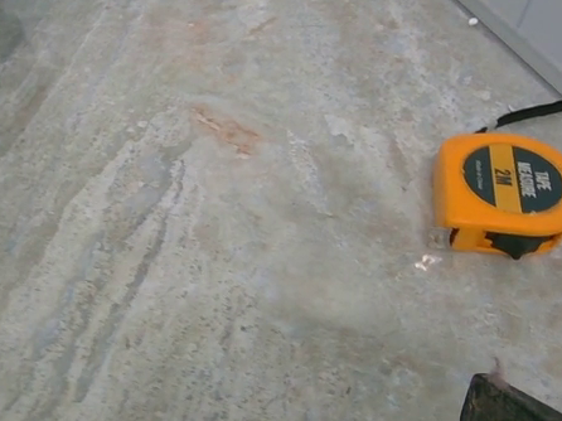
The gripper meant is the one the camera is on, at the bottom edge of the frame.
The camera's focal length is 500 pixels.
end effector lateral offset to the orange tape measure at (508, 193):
Right 12.2 centimetres.
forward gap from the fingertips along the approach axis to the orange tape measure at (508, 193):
12.4 centimetres.
